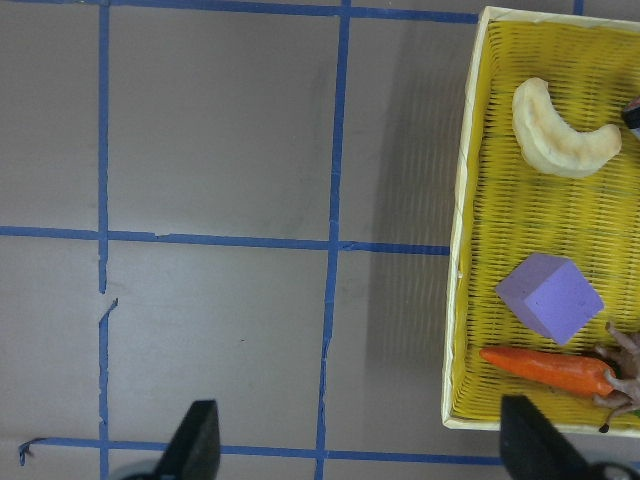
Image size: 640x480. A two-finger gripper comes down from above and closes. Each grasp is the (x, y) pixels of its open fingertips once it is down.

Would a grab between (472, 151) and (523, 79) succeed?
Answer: No

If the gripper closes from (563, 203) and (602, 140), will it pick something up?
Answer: No

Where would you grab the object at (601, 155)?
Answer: [[530, 181], [568, 115]]

